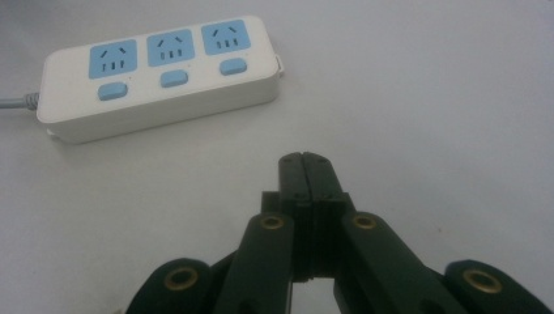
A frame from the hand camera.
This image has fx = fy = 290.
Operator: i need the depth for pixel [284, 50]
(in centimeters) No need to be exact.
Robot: 25 centimeters
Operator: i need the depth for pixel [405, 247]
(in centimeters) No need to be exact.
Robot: 6 centimeters
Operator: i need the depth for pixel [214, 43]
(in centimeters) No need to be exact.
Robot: 21 centimeters
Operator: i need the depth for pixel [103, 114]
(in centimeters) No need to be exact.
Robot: 19 centimeters
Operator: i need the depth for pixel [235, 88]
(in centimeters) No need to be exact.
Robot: 20 centimeters
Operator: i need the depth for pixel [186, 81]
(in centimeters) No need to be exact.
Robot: 20 centimeters
